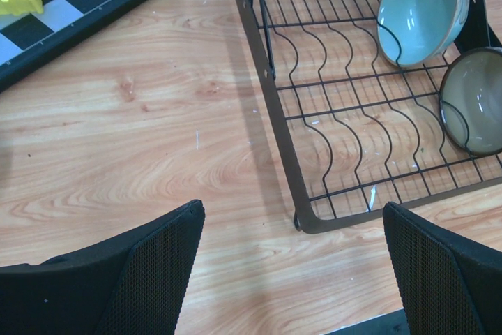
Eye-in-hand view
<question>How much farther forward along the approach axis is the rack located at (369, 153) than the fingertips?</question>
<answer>Around 15.6 centimetres.</answer>
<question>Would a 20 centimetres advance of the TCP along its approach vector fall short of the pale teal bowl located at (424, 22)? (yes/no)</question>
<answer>Yes.</answer>
